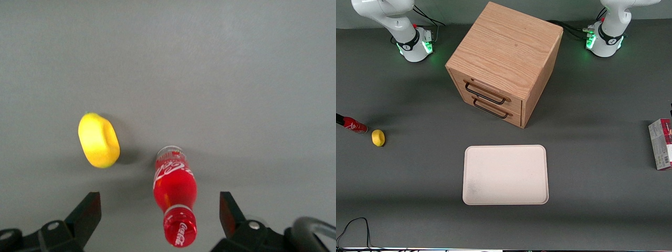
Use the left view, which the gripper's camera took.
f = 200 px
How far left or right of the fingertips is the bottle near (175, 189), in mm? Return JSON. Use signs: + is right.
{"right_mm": 14}
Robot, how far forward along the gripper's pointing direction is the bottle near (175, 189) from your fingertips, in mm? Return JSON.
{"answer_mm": 43}
